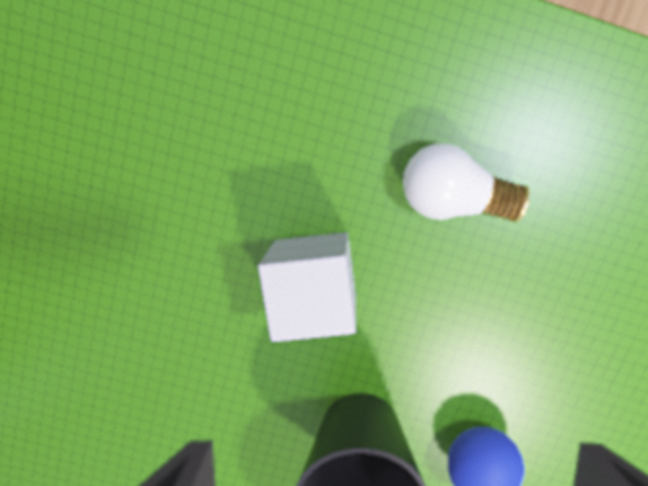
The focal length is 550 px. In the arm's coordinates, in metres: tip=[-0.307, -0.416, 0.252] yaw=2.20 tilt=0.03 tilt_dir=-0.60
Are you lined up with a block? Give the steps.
Block: pixel (308, 287)
Where the gripper would land: (368, 211)
Gap right in the image ≈ -0.037 m
Gap up in the image ≈ -0.034 m
Image right, in the arm's axes = (cos(yaw), sin(yaw)) = (cos(2.20), sin(2.20)) = (-0.589, 0.808)
Image up, in the arm's axes = (-sin(yaw), cos(yaw)) = (-0.808, -0.589)
Move = gap right · image right + gap up · image up = -0.037 · (-0.589, 0.808) + (-0.034) · (-0.808, -0.589) = (0.049, -0.010) m
Target = tip + move = (-0.307, -0.416) + (0.049, -0.010) = (-0.258, -0.426) m
Distance to move = √(0.049² + (-0.010)²) = 0.050 m
Lined up (within 0.02 m)? 0.050 ≥ 0.02, so no
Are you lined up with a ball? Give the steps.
Ball: pixel (486, 467)
Where the gripper would land: (368, 211)
Gap right in the image ≈ 0.086 m
Gap up in the image ≈ -0.171 m
Image right, in the arm's axes = (cos(yaw), sin(yaw)) = (cos(2.20), sin(2.20)) = (-0.589, 0.808)
Image up, in the arm's axes = (-sin(yaw), cos(yaw)) = (-0.808, -0.589)
Move = gap right · image right + gap up · image up = 0.086 · (-0.589, 0.808) + (-0.171) · (-0.808, -0.589) = (0.088, 0.170) m
Target = tip + move = (-0.307, -0.416) + (0.088, 0.170) = (-0.219, -0.246) m
Distance to move = √(0.088² + 0.170²) = 0.191 m
Lined up (within 0.02 m)? 0.191 ≥ 0.02, so no
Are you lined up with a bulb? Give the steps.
Bulb: pixel (461, 187)
Where the gripper would land: (368, 211)
Gap right in the image ≈ 0.055 m
Gap up in the image ≈ 0.023 m
Image right, in the arm's axes = (cos(yaw), sin(yaw)) = (cos(2.20), sin(2.20)) = (-0.589, 0.808)
Image up, in the arm's axes = (-sin(yaw), cos(yaw)) = (-0.808, -0.589)
Move = gap right · image right + gap up · image up = 0.055 · (-0.589, 0.808) + 0.023 · (-0.808, -0.589) = (-0.051, 0.031) m
Target = tip + move = (-0.307, -0.416) + (-0.051, 0.031) = (-0.358, -0.385) m
Distance to move = √((-0.051)² + 0.031²) = 0.060 m
Lined up (within 0.02 m)? 0.060 ≥ 0.02, so no
